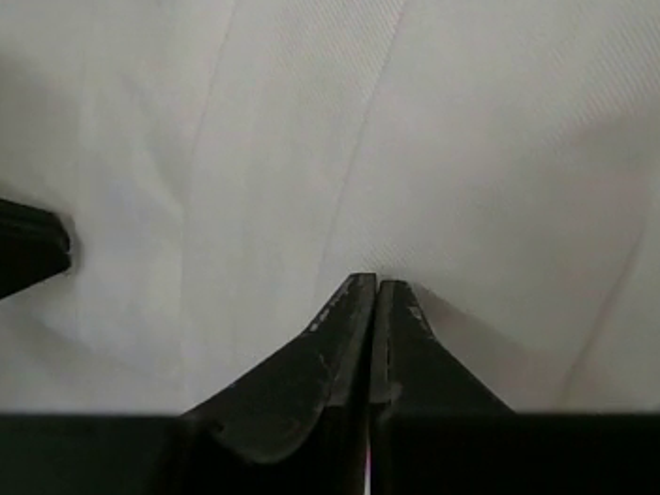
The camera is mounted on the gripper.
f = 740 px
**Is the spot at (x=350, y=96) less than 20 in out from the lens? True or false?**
true

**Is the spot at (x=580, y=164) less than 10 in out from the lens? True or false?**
true

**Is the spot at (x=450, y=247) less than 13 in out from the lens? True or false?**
true

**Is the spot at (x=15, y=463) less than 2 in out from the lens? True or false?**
true

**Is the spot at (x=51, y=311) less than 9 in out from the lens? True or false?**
false

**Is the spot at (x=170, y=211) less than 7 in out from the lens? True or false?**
false

